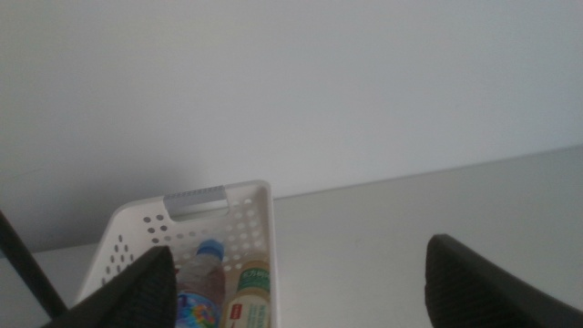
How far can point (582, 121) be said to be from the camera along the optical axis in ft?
2.070

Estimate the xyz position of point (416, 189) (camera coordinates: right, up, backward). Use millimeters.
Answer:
(193, -39, -638)

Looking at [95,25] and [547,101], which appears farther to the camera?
[547,101]

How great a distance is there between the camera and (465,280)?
9.5cm

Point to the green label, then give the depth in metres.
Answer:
(253,278), 0.456 metres

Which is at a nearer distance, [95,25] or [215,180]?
[95,25]

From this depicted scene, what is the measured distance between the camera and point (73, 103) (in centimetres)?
56.0

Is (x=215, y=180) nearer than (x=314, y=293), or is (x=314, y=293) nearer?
(x=314, y=293)

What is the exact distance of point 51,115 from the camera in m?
0.568

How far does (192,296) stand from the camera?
42.2 cm

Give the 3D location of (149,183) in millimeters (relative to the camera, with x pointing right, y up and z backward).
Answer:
(-221, -30, -645)

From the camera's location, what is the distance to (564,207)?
0.551m

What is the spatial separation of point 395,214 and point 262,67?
28.1 centimetres

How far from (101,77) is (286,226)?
32.8 centimetres

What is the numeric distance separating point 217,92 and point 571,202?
1.638 ft

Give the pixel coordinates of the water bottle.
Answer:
(205, 258)

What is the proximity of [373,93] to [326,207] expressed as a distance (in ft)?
0.617

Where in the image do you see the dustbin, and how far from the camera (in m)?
(261, 205), 0.484 m

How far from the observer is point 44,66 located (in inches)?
20.74

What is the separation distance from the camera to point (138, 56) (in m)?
0.529
